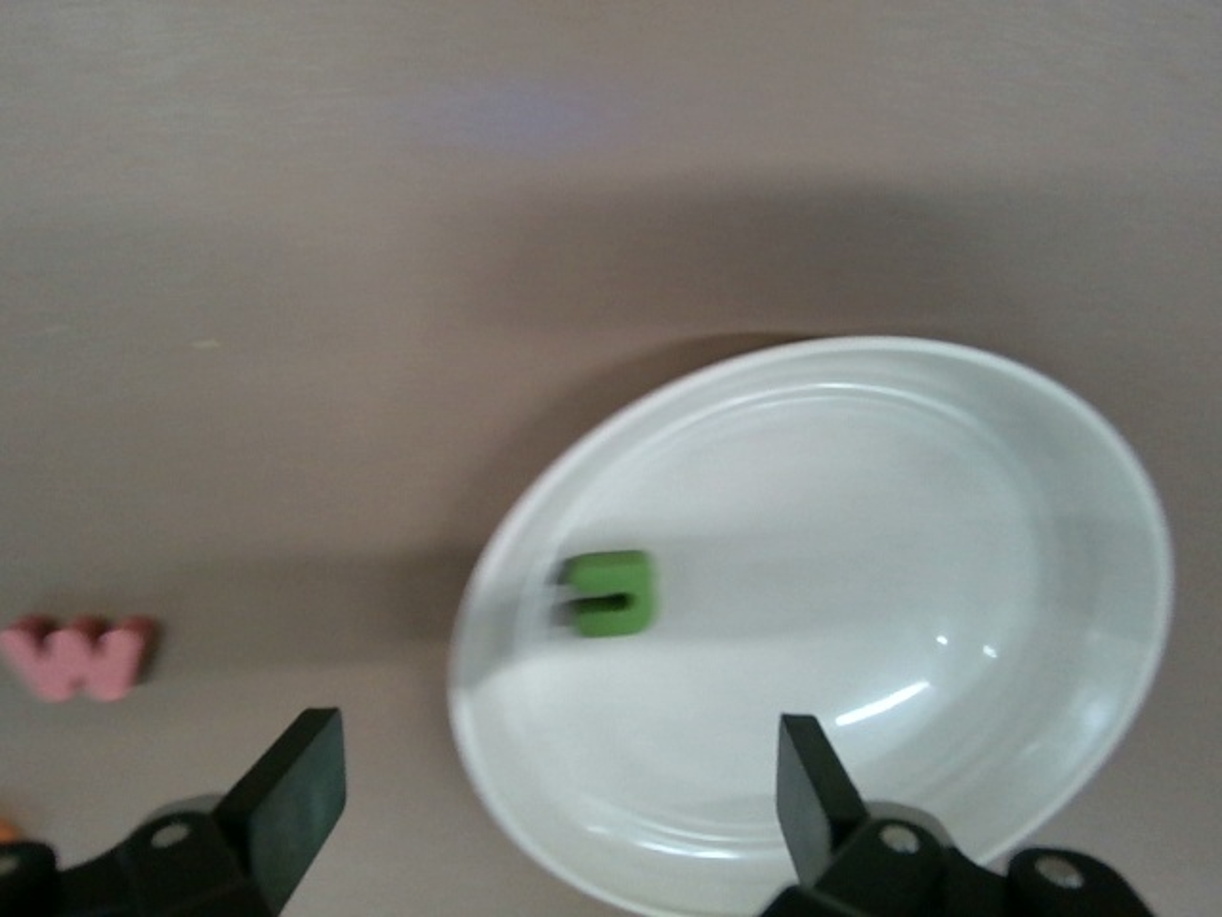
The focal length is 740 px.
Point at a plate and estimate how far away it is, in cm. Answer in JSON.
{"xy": [905, 543], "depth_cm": 21.2}
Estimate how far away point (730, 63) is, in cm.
16.6
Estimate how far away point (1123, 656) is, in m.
0.21
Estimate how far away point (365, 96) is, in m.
0.16
